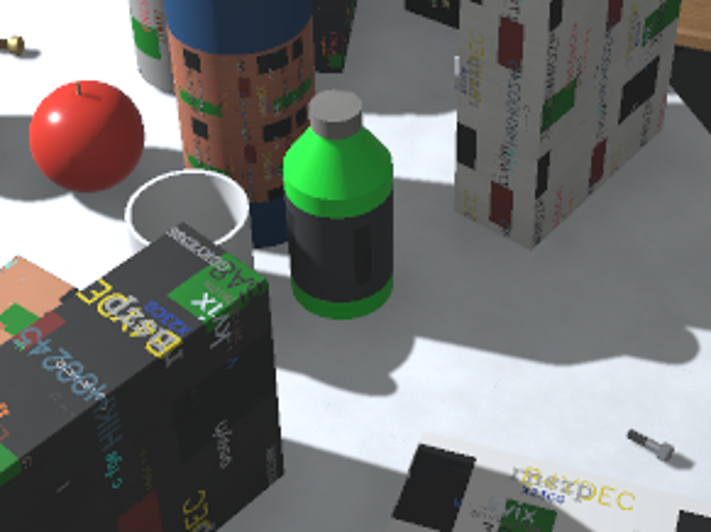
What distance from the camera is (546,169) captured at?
0.890m

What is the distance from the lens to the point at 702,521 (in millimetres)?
750

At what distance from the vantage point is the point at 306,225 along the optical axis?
84.1 centimetres

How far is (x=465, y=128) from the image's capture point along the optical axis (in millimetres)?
901

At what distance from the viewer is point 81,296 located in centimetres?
69.1

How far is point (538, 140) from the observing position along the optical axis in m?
0.864

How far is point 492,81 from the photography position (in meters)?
0.861

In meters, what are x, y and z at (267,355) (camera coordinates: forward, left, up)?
(0.731, 0.045, -0.045)

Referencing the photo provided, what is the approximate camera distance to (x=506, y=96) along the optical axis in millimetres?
860

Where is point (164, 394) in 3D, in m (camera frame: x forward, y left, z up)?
(0.679, 0.090, -0.060)

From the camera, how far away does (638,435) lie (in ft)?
2.663

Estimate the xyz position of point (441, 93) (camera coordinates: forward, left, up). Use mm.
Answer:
(1048, -62, 125)
